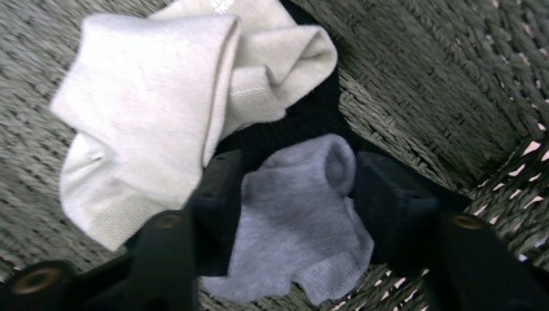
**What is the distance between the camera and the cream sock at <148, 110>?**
118 mm

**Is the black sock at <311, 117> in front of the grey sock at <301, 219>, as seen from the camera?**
No

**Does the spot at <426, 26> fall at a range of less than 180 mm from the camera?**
Yes

